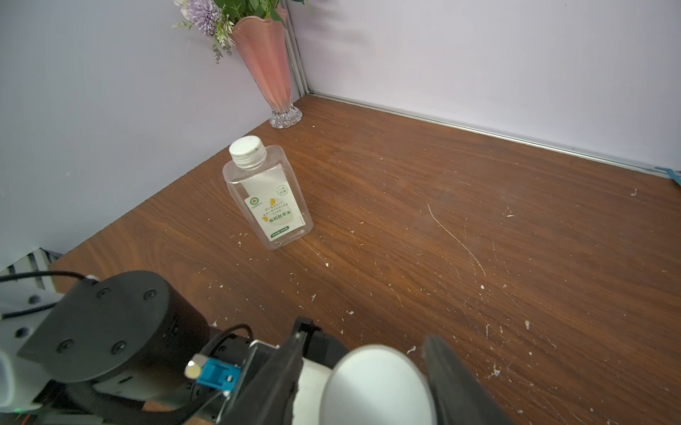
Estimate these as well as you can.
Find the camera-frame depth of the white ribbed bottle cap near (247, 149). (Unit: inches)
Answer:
12 inches, roughly.
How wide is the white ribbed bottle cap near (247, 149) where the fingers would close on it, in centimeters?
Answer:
Roughly 4 centimeters.
